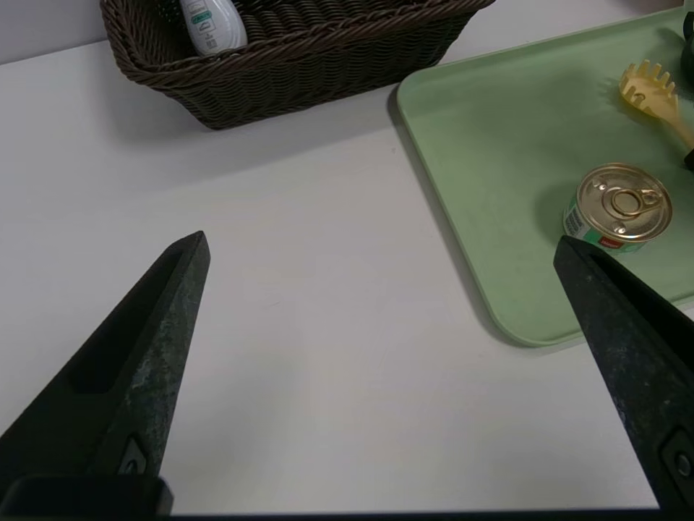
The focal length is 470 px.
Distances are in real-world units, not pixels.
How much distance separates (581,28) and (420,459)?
43.7cm

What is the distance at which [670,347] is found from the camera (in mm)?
83

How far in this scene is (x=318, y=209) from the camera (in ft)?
1.26

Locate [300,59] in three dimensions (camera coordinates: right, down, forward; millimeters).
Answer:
(-34, -148, 344)

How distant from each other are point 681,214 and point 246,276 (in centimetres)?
34.3

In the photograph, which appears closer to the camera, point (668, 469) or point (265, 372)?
point (668, 469)

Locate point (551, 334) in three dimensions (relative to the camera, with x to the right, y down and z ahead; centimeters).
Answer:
(14.4, 5.2, 32.6)

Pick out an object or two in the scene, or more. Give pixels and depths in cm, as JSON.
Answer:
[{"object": "tray", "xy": [466, 181], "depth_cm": 38.6}]

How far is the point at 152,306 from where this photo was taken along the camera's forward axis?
0.300 feet

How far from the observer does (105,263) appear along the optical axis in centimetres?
37.3

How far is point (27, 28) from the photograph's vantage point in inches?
18.02

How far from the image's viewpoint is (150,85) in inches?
12.68

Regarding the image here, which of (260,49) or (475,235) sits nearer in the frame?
(260,49)

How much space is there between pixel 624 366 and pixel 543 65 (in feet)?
1.40

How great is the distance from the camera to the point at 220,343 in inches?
13.31

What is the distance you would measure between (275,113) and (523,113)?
22.3 cm

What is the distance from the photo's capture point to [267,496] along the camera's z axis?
291mm

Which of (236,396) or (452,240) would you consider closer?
(236,396)
